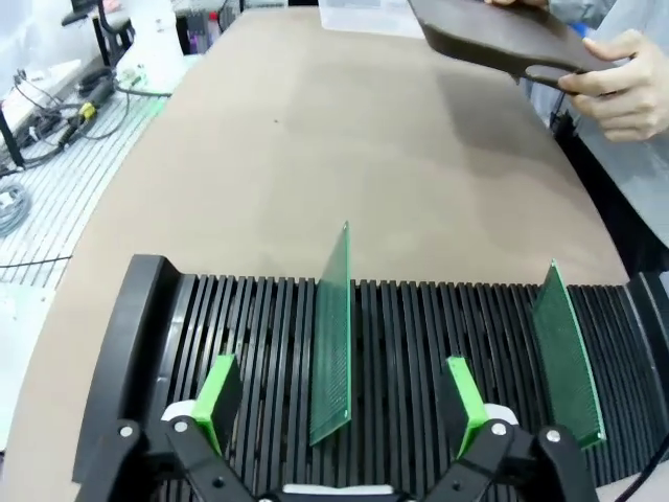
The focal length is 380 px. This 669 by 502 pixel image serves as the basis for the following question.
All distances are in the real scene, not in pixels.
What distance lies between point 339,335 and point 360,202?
0.198 meters

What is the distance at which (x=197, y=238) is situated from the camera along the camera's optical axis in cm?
34.1

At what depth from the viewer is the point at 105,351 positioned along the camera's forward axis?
21.7cm

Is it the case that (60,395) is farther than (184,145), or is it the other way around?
(184,145)

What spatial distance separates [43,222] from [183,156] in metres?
0.370

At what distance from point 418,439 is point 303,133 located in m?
0.370

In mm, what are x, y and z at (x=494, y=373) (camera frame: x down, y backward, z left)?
(82, -247, -117)

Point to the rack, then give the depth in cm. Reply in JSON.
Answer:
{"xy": [252, 335], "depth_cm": 26.0}

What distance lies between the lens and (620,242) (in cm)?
44.0

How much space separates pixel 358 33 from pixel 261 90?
323 millimetres

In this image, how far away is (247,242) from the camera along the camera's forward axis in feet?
1.112

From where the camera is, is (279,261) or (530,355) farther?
(279,261)

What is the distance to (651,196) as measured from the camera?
360mm

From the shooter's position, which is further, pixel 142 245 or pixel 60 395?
pixel 142 245

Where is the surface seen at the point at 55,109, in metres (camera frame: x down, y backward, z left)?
(-0.402, -0.739, 0.736)

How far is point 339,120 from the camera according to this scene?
0.468 metres

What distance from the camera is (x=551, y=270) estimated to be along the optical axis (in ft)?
0.725

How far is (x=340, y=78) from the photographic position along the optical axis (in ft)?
1.799
